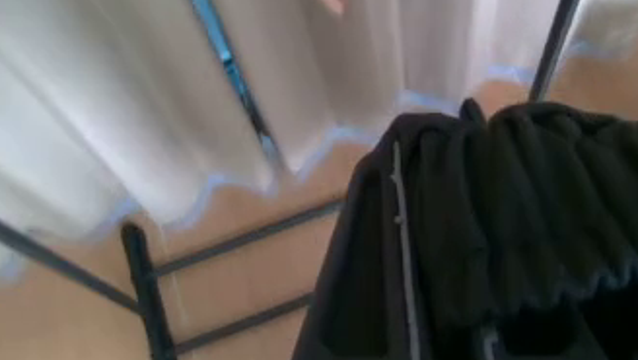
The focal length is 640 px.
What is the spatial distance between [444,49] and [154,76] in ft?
1.684

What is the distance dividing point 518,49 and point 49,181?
0.915 meters

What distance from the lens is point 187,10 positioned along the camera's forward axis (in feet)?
2.655

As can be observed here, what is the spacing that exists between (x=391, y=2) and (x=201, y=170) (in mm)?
516

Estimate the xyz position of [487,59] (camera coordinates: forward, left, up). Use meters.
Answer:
(1.287, -0.346, 0.249)

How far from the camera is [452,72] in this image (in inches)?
48.01

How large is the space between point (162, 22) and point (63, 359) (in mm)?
763

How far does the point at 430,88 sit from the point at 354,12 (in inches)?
16.24

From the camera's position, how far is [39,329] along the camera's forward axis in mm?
1312

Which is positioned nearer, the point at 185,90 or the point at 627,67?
the point at 185,90

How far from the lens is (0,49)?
0.778 metres

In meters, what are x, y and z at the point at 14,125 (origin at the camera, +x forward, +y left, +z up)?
(0.964, 0.438, 0.079)

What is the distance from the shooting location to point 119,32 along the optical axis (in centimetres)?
90.4

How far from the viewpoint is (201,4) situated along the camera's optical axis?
2.712 feet

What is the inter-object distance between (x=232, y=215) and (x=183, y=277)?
159 millimetres

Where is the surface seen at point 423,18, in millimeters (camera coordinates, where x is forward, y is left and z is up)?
(1099, -182, 281)

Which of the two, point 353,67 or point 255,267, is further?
point 255,267

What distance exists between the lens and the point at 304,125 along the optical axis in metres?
1.212

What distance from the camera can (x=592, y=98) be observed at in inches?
53.17

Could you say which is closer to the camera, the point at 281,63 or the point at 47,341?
the point at 281,63

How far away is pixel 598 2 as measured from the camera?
122.3 cm
